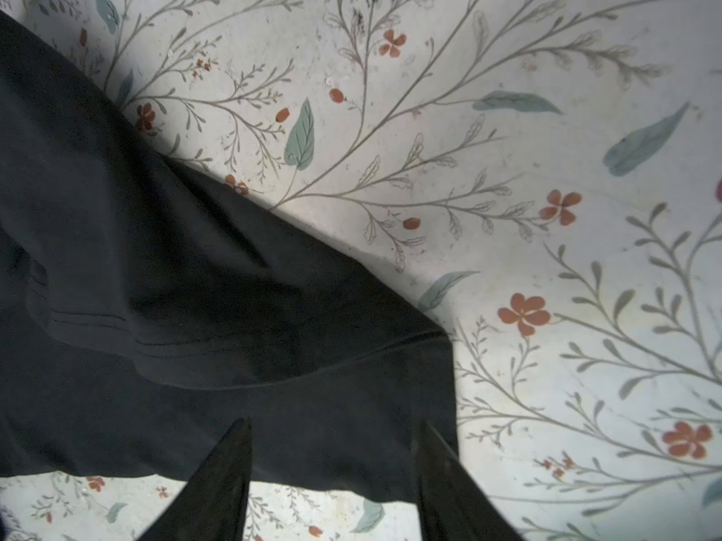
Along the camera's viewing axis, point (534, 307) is 14.7 cm out.
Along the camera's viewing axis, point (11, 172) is 14.4 cm out.
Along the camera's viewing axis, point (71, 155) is 14.0 cm out.
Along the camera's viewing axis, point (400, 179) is 15.1 cm out.
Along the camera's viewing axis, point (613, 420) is 14.7 cm out.
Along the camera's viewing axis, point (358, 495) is 17.4 cm out.
